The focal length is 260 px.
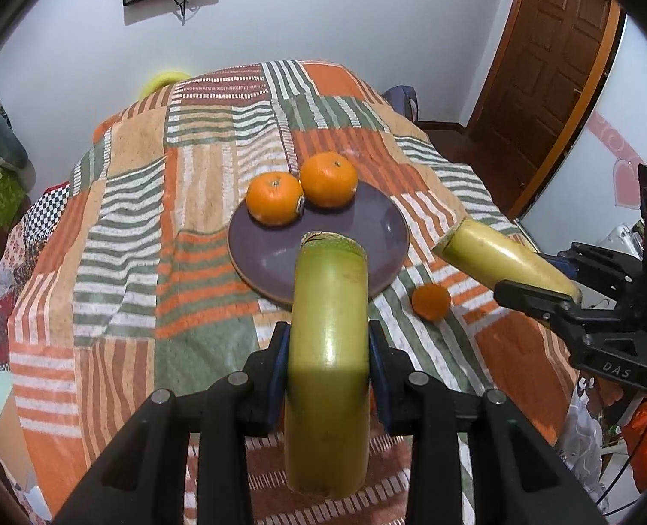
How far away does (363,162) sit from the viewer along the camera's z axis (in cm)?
37.2

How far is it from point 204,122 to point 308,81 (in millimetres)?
261

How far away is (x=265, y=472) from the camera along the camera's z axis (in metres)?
0.15

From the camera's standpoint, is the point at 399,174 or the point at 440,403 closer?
the point at 440,403

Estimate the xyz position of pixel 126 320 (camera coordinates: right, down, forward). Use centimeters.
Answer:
(-19.6, 5.8, 20.4)

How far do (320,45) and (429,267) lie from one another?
129.6cm

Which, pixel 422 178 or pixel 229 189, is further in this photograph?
pixel 422 178

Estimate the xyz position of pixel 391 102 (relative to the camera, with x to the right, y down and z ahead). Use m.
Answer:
(0.370, -0.884, 1.231)

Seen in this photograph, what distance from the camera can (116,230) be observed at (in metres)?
0.27

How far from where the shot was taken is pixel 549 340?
0.738 feet

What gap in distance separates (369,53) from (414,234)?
1376 mm

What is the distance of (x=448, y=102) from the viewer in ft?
5.24

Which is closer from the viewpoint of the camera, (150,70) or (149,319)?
(149,319)

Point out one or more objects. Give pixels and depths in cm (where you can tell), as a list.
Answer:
- door (557,71)
- small orange fruit (431,301): 21.9 cm
- purple plate (372,238): 28.2 cm

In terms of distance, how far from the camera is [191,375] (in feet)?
0.63

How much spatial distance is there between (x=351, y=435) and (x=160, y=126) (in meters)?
0.48

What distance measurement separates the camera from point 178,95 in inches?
14.51

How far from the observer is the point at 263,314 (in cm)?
22.7
